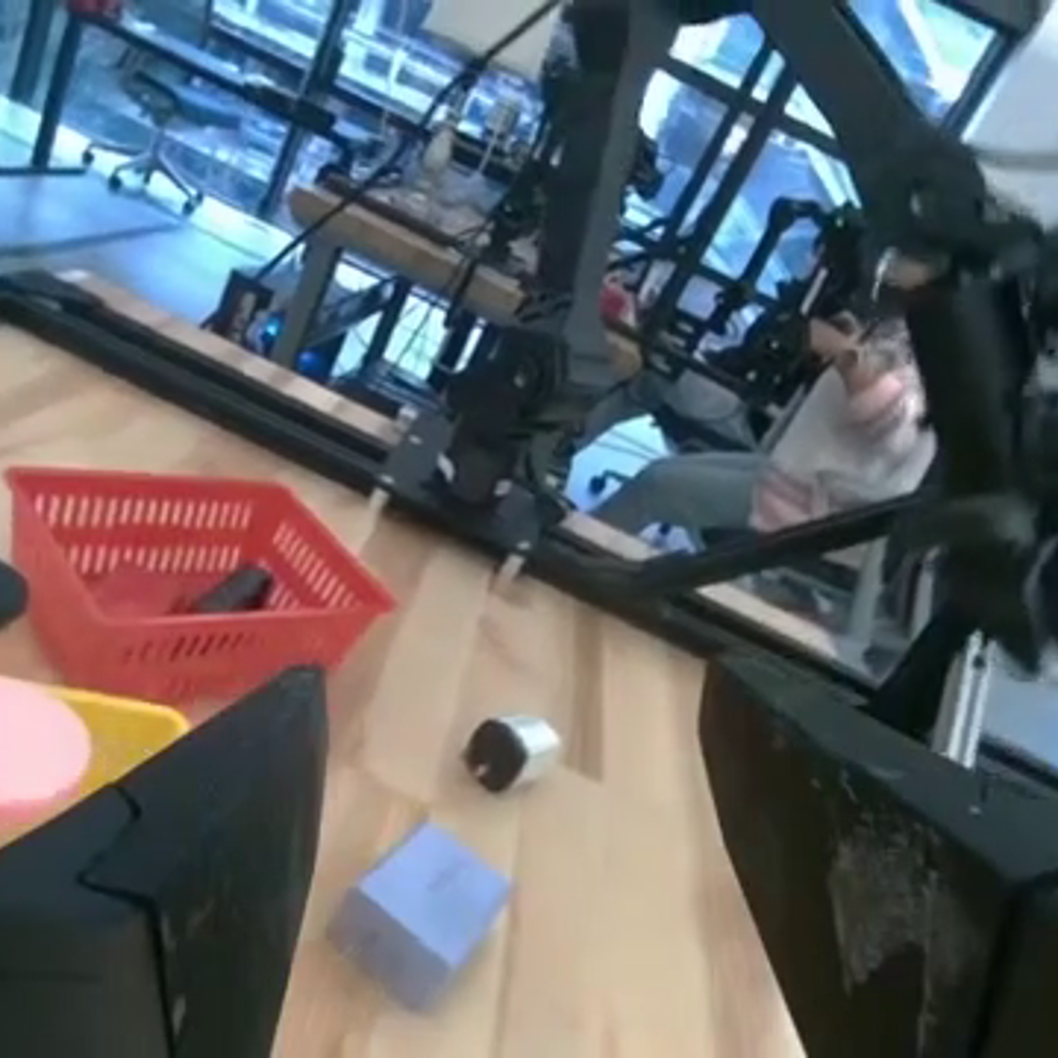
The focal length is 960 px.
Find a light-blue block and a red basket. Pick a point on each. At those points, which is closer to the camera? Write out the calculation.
Light-blue block: pixel (415, 915), depth ≈ 33.0 cm
Red basket: pixel (154, 530), depth ≈ 46.6 cm
Compare the depths: 33.0 < 46.6
Closer to the camera: light-blue block
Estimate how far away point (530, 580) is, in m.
0.692
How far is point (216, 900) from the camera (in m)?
0.068
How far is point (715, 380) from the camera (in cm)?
262.9
